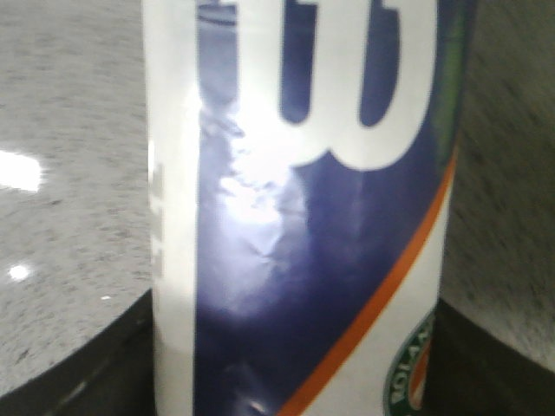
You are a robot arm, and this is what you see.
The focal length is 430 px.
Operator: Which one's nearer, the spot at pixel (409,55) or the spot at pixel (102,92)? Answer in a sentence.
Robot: The nearer one is the spot at pixel (409,55).
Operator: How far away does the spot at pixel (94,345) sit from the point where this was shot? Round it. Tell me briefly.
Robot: Approximately 8 cm.
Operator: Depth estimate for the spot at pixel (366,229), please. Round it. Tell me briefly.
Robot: Depth: 8 cm.
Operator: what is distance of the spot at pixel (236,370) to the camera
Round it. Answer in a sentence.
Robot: I'd say 9 cm.
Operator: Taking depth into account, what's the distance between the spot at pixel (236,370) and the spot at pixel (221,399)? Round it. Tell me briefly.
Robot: 1 cm or so.
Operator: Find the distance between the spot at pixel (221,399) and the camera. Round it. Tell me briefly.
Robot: 8 cm.
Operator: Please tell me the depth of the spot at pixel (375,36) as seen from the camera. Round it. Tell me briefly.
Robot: Looks like 7 cm.
